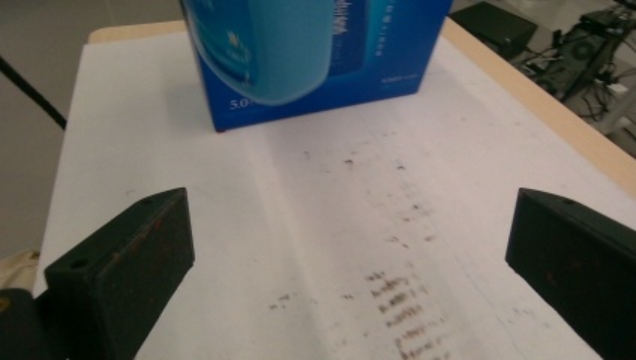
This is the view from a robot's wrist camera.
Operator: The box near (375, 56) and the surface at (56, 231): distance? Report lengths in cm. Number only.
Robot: 32.0
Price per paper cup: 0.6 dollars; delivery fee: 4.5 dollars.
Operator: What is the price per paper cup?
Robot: 0.6 dollars
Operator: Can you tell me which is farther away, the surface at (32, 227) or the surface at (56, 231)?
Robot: surface at (32, 227)
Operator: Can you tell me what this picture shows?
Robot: A blue printed box stands on a white-covered table, seen between two dark gripper fingers.
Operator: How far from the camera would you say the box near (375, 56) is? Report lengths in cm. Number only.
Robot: 33.2
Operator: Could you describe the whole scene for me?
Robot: A table with a scuffed white top and a light wood-coloured edge fills most of the view, with a blue printed box standing near its far end. Two dark gripper fingers reach in from the left and right. Beyond the table, there is a grey floor with dark equipment and tangled cables at the upper right.
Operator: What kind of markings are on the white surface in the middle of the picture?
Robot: Dark smudges and scuff marks
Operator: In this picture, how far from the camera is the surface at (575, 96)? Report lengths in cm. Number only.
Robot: 161.0
